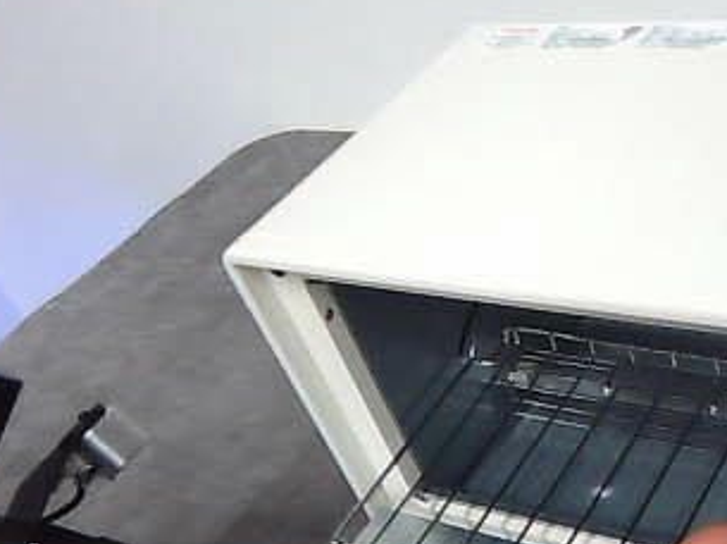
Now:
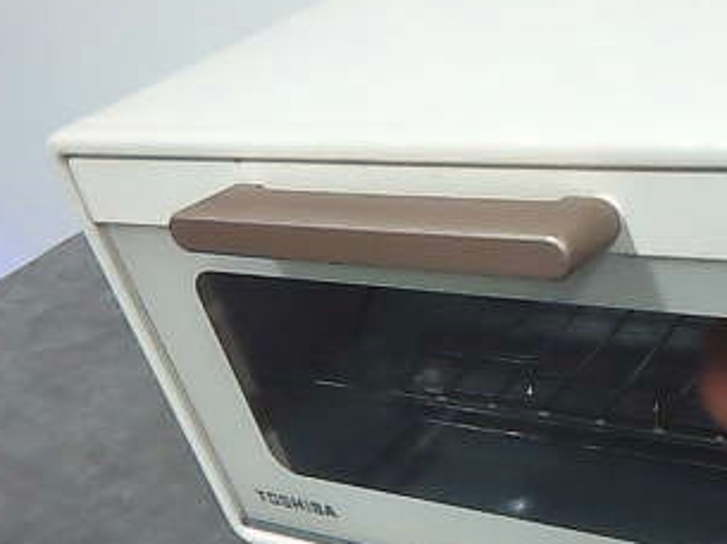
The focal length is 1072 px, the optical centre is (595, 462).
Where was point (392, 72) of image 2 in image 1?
[496, 194]
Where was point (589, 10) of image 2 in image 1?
[651, 122]
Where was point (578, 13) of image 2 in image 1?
[641, 125]
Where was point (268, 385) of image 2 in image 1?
[399, 419]
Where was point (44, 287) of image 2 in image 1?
[151, 261]
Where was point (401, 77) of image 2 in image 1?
[505, 202]
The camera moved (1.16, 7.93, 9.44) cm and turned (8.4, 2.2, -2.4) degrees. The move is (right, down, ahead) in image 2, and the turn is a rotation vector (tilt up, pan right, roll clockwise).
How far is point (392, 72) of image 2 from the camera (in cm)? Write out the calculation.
Match in image 1: (496, 194)
Lens distortion: small
Without the rotation = (496, 194) rotated by (-8.4, -2.2, 2.4) degrees = (465, 351)
Disparity in y = 351 − 72 = 279 px
Pixels from centre = 351 − 462 = -111 px
Depth = (focal length × move down − pixels from centre × move ahead) ÷ disparity = (1072 × 7.93 − (-111) × 9.44) ÷ 279 = (8500.96 − (-1047.84)) ÷ 279 = 9548.8 ÷ 279 = 34.2 cm
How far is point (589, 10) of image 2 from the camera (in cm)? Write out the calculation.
Match in image 1: (651, 122)
Lens distortion: small
Without the rotation = (651, 122) rotated by (-8.4, -2.2, 2.4) degrees = (619, 290)
Disparity in y = 290 − 10 = 280 px
Pixels from centre = 290 − 462 = -172 px
Depth = (focal length × move down − pixels from centre × move ahead) ÷ disparity = (1072 × 7.93 − (-172) × 9.44) ÷ 280 = (8500.96 − (-1623.68)) ÷ 280 = 10124.64 ÷ 280 = 36.2 cm
